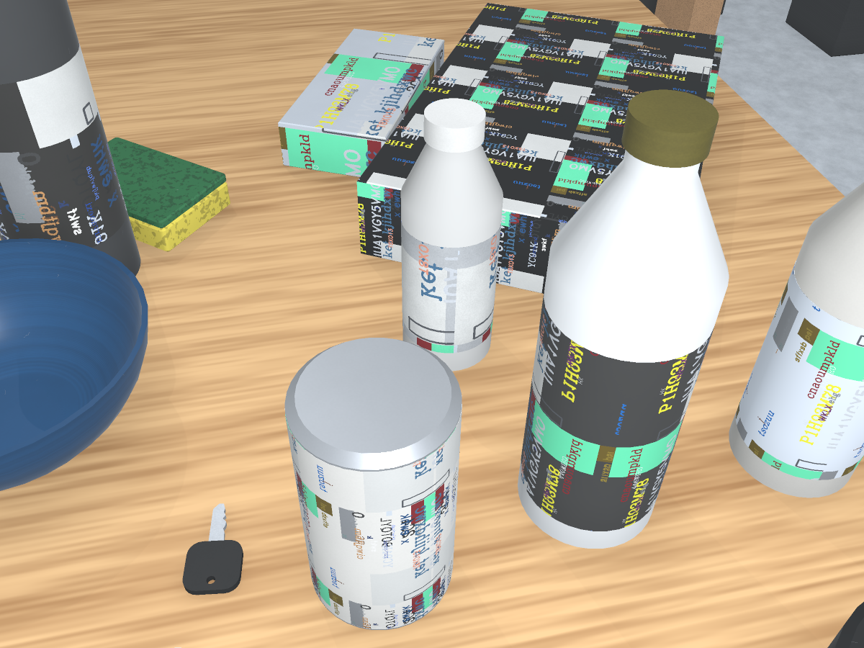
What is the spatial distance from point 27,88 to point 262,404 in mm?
205

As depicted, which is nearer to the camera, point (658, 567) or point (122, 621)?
point (122, 621)

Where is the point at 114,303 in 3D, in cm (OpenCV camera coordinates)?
(-17.8, -1.2, 46.5)

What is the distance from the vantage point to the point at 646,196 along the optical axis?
0.938ft

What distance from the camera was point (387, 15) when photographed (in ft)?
2.827

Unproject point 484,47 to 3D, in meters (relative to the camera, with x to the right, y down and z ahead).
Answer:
(0.043, -0.224, 0.670)

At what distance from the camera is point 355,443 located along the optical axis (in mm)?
288

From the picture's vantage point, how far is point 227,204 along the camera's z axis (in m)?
0.600

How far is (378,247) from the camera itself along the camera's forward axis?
1.820 ft

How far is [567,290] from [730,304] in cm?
26.3

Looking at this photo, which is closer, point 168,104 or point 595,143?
point 595,143

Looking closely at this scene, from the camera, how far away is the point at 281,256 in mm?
561

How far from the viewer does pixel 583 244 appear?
0.998 feet

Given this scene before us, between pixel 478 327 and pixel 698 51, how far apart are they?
0.357 m

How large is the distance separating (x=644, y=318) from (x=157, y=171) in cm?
41.2

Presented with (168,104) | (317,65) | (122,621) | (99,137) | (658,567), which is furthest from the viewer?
(317,65)

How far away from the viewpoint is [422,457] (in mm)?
289
